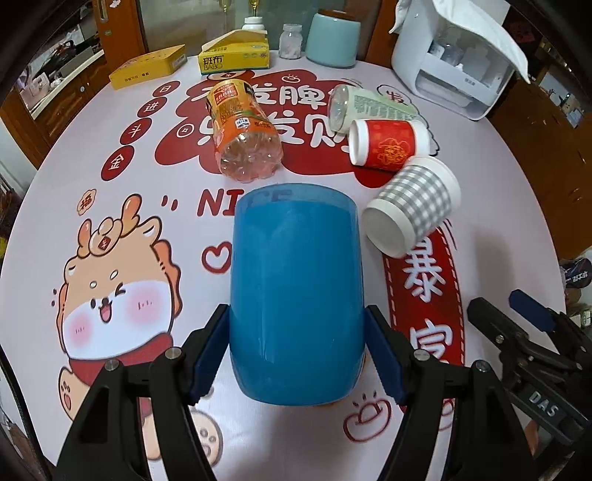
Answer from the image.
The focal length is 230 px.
Would you say the green-labelled bottle at <370, 107> sits under 9 centimeters away from the camera? (Y/N)
N
Please tell me the depth of the orange drink bottle at <242, 130> as seen from the camera. [centimeters] Number only.
16.7
What distance separates the red paper cup at <389, 144> from the camera? [centimeters] Number only.
19.6
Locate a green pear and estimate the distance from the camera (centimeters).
can't see any green pear
What's the distance to the blue cup at <296, 292> from the camera position? [centimeters] Number only.
9.1
